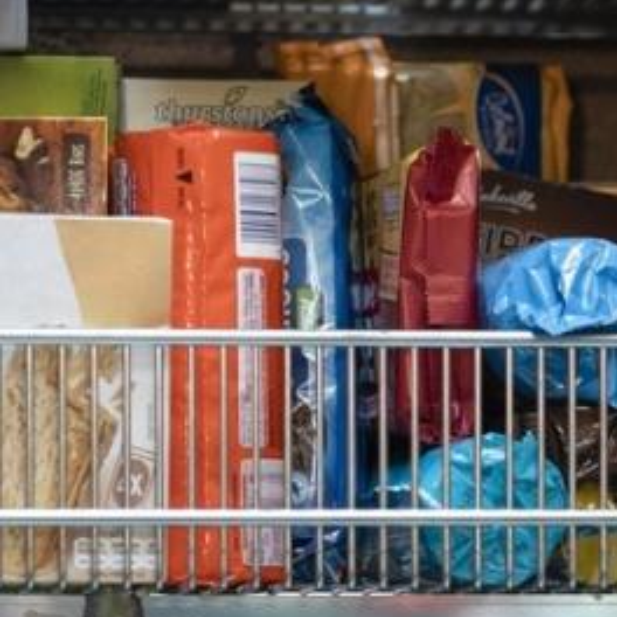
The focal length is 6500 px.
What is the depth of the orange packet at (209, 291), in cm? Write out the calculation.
Endpoints: (197, 125), (215, 588)
Actual span: about 18.5 cm
Span in the image = sqrt((215 - 197)^2 + (588 - 125)^2) = 463 px
Depth = focal length * actual span / span in the image = 6500 * 18.5 / 463 = 259.7 cm
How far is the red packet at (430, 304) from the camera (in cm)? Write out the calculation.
Endpoints: (440, 130), (438, 443)
Actual span: about 12.6 cm
Span in the image = sqrt((440 - 438)^2 + (443 - 130)^2) = 313 px
Depth = focal length * actual span / span in the image = 6500 * 12.6 / 313 = 261.7 cm
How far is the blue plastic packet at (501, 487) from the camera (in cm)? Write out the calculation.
Endpoints: (491, 432), (491, 590)
Actual span: about 6.4 cm
Span in the image = 590 - 432 = 158 px
Depth = focal length * actual span / span in the image = 6500 * 6.4 / 158 = 263.3 cm
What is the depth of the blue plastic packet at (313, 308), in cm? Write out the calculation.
Endpoints: (310, 91), (332, 584)
Actual span: about 20.2 cm
Span in the image = sqrt((332 - 310)^2 + (584 - 91)^2) = 493 px
Depth = focal length * actual span / span in the image = 6500 * 20.2 / 493 = 266.3 cm
